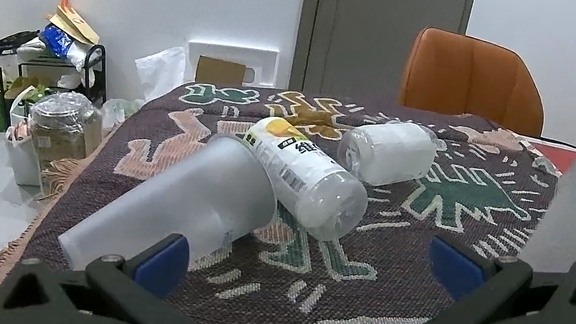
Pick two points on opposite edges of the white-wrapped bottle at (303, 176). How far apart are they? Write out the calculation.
Real span ≈ 13.4 cm
Edge pixels: (253, 126), (354, 227)
Span in pixels = √((354 - 253)² + (227 - 126)²) = 143 px
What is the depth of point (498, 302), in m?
0.070
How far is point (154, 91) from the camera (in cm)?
157.3
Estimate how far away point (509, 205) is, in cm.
41.4
